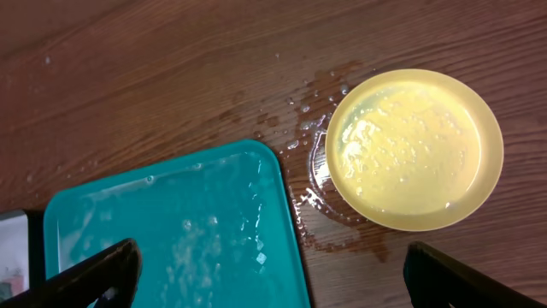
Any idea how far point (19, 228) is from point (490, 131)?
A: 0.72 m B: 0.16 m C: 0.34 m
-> A: 0.72 m
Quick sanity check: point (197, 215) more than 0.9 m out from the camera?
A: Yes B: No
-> B: No
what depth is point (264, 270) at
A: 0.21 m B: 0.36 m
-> B: 0.36 m
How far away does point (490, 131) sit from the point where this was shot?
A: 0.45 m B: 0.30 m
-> B: 0.30 m
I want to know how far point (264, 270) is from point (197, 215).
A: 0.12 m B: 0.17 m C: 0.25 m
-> A: 0.12 m
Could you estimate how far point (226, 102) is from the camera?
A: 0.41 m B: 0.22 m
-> A: 0.41 m
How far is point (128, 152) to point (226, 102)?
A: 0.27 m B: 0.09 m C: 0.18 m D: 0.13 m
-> C: 0.18 m
